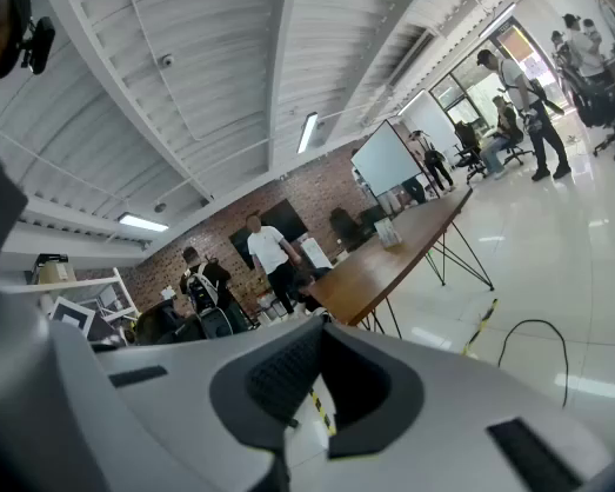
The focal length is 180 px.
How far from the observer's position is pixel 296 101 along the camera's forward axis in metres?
2.46

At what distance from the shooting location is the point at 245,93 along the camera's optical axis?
1.76m

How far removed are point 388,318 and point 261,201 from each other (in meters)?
3.46

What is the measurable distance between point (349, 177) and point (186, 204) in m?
4.06

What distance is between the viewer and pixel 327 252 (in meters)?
4.18

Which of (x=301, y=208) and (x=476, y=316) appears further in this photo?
(x=301, y=208)

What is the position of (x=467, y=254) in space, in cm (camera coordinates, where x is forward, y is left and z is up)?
(139.4, -158.6, -12.8)

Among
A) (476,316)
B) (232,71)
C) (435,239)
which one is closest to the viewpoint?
(435,239)

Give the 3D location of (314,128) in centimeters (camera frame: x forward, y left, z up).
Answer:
(365.3, -13.2, 274.2)

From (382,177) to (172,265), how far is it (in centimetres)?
459.6

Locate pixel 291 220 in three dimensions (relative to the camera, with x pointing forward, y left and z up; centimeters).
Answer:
(312.1, 29.5, 44.5)

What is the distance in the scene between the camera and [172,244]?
347.1cm

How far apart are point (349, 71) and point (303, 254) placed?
12.292 feet

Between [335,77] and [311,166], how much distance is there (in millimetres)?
2219

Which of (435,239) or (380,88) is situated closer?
(435,239)

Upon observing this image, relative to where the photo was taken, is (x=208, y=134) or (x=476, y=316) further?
(x=208, y=134)

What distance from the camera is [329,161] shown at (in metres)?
4.39

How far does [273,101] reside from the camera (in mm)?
1963

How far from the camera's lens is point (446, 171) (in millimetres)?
3044

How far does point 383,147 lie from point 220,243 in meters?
3.65

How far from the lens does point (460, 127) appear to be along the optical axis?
94.50 inches

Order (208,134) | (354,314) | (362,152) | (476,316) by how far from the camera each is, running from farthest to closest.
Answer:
(362,152) → (208,134) → (476,316) → (354,314)

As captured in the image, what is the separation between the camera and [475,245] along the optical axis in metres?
1.40
